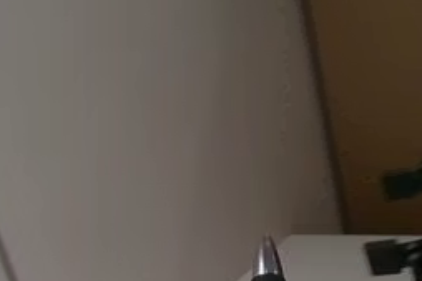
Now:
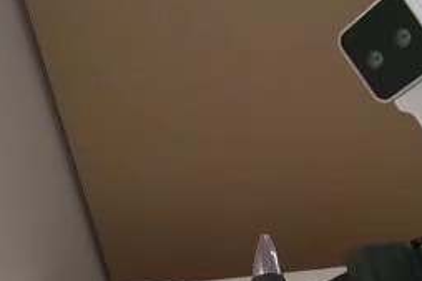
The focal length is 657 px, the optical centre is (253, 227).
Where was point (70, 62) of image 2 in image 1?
[335, 16]
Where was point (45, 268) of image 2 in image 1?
[292, 208]
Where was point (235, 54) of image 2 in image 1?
out of view
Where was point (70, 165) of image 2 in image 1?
[323, 115]
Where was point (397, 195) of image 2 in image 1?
out of view
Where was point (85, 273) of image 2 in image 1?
[325, 218]
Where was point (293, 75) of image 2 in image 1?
out of view
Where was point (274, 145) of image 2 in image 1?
out of view
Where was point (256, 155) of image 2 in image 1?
out of view
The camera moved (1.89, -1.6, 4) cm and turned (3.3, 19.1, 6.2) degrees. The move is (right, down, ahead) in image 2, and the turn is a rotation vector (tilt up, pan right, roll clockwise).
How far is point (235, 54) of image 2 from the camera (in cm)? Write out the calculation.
In image 1: out of view, so can't triangulate
Depth: about 73.7 cm
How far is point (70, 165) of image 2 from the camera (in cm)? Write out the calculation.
In image 1: (323, 115)
Lens distortion: small
With the camera's turn undone = (323, 115) rotated by (-3.3, -19.1, -6.2) degrees = (91, 157)
Shift in x = 91 - 70 = 21 px
Pixels from centre = 91 - 253 = -162 px
Depth = (focal length * move right - pixels from centre * move ahead) / shift = (657 * 1.89 - (-162) * 4) / 21 = (1241.73 - (-648)) / 21 = 1889.73 / 21 = 90.0 cm
